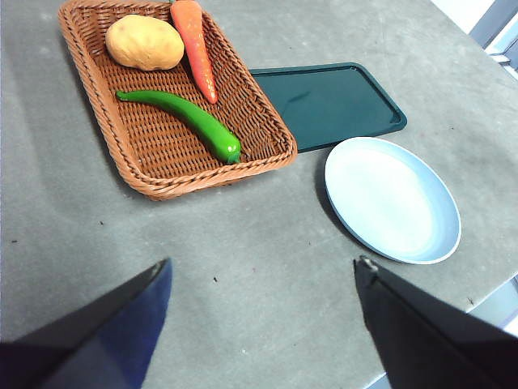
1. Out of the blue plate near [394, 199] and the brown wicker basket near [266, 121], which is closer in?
the brown wicker basket
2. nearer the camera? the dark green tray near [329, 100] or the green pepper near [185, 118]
the green pepper
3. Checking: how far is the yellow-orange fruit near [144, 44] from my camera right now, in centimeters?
roughly 43.8 centimeters
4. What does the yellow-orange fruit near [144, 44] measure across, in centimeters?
roughly 6.3 centimeters
